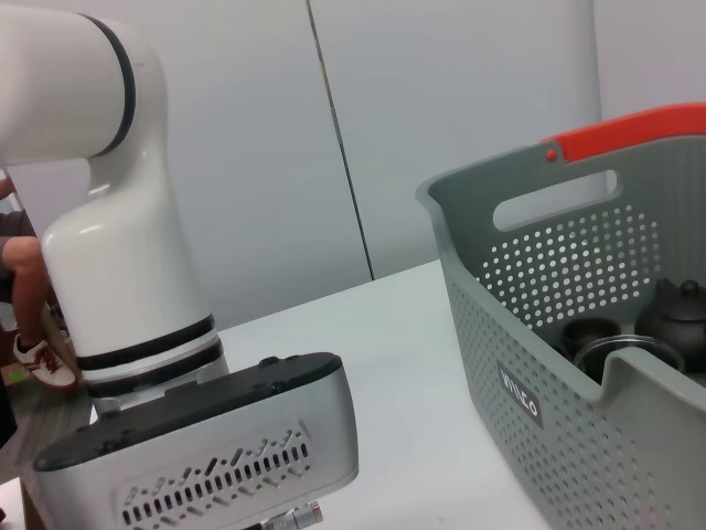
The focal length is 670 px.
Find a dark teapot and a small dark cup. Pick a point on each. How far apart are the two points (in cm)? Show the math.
Dark teapot: pixel (675, 317), depth ≈ 54.1 cm
Small dark cup: pixel (581, 331), depth ≈ 59.1 cm
Offset across the image ≈ 6.0 cm
Depth offset = 59.1 - 54.1 = 5.0 cm
Total distance = sqrt(offset across the image^2 + depth offset^2) = sqrt(6.0^2 + 5.0^2) = 7.8 cm
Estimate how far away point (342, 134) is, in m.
0.837
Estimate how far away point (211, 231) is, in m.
0.852
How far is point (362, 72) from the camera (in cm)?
81.3
